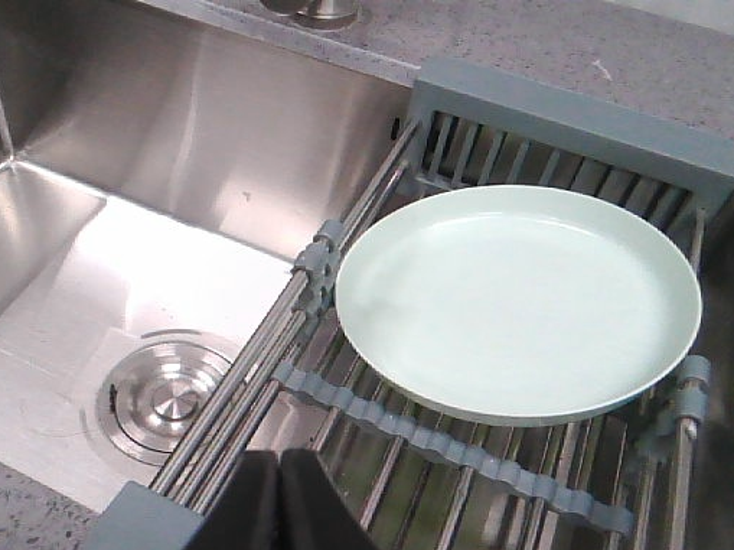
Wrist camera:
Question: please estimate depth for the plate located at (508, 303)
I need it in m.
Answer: 0.383

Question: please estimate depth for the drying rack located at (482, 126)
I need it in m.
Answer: 0.446

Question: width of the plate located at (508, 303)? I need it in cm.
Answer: 17.5

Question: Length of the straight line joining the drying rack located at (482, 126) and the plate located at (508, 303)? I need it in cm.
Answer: 13.0

